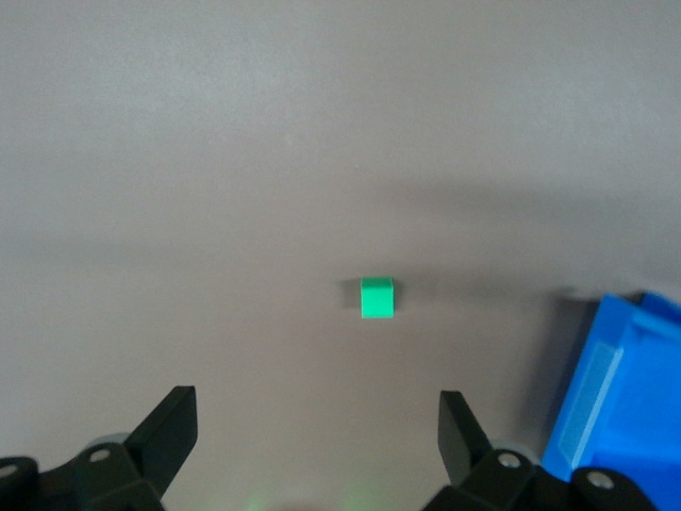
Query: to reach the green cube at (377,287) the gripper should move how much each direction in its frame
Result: Right: 46 millimetres / up: 7 millimetres / forward: 283 millimetres
